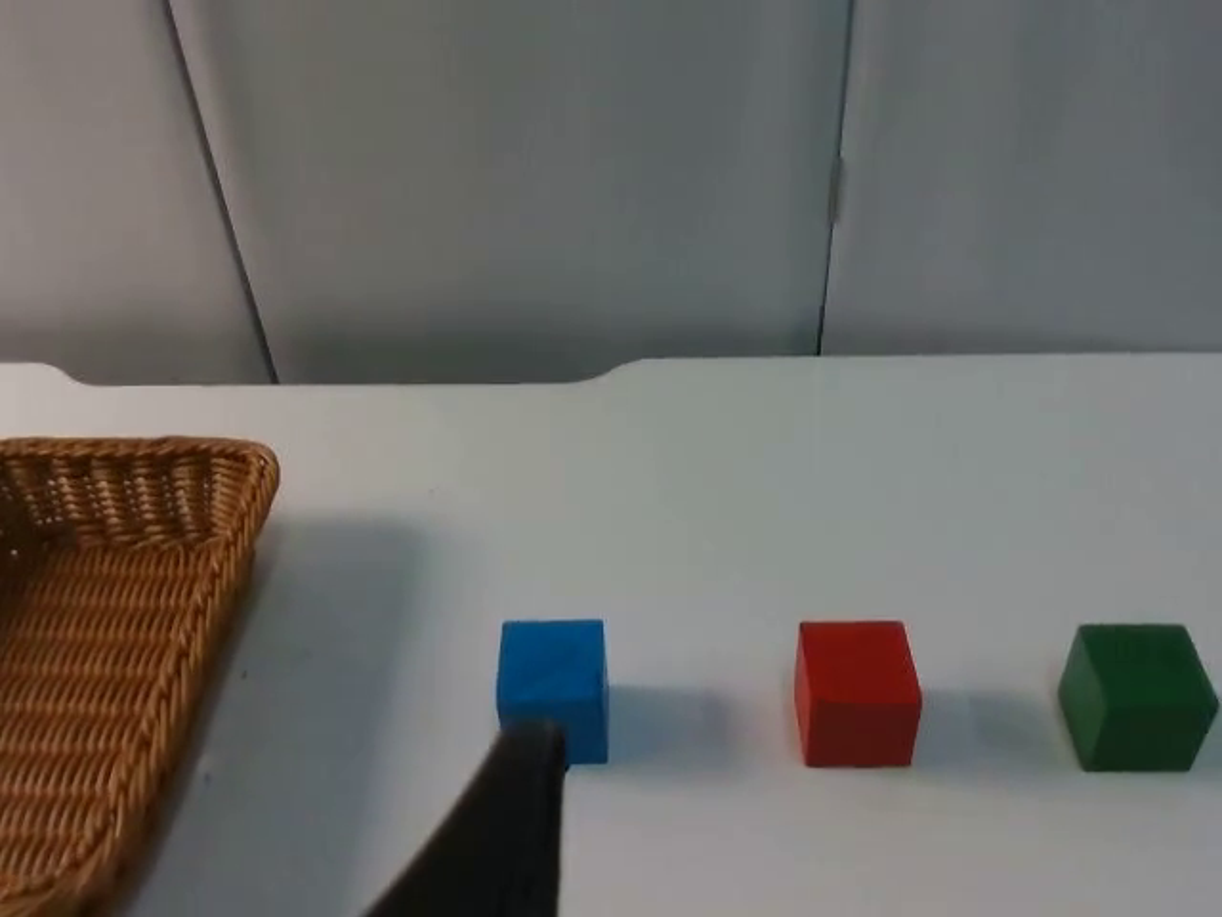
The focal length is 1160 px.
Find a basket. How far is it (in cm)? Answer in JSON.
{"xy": [132, 453], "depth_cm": 61.3}
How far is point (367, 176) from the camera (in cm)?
73.1
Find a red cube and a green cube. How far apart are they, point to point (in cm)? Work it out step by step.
Red cube: at (856, 690), depth ≈ 49.9 cm
Green cube: at (1138, 694), depth ≈ 49.5 cm
Gap in the image plane ≈ 11.7 cm
Depth gap = 49.9 - 49.5 = 0.4 cm
Straight-line distance = √(gap in the image plane² + depth gap²) = √(11.7² + 0.4²) = 11.7 cm
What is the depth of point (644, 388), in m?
0.76
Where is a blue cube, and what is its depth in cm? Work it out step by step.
Pixel: (550, 686)
Opposite edges: (497, 693), (608, 693)
Size in pixels = 608 - 497 = 111 px
Physical size ≈ 4.8 cm
Distance = focal length × physical size / size in pixels = 1160 × 4.8 / 111 = 50.2 cm
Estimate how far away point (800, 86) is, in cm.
67.5
